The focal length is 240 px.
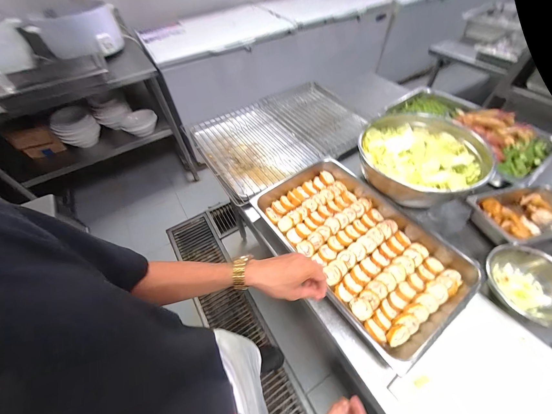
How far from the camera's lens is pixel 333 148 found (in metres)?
0.930

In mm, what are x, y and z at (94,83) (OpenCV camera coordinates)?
(-1099, -746, 1430)

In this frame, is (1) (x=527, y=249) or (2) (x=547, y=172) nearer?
(1) (x=527, y=249)

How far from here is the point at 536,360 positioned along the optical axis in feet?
1.604

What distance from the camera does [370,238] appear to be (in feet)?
2.105

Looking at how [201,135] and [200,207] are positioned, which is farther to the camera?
[200,207]

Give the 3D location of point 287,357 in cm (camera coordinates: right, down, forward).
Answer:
(6.1, 80.4, 126.4)

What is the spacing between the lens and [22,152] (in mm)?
1712

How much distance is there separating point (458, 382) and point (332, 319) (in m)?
0.268

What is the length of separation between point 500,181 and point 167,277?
1004 mm

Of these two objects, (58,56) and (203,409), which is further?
(58,56)

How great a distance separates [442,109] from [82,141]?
2166 millimetres

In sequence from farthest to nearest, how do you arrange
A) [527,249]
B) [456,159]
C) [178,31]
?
[178,31] > [456,159] > [527,249]

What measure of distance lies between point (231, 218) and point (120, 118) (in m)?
1.124

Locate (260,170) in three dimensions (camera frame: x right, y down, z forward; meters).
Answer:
(-0.055, -0.133, 0.852)

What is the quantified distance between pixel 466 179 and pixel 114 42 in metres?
2.131

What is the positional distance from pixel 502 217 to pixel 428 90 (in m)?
0.675

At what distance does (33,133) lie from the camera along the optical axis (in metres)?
1.645

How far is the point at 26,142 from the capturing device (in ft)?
5.511

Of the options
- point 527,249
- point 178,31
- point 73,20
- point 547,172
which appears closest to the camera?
point 527,249

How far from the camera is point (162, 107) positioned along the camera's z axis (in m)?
1.759

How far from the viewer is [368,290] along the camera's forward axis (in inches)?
21.87

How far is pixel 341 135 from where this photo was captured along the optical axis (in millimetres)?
953
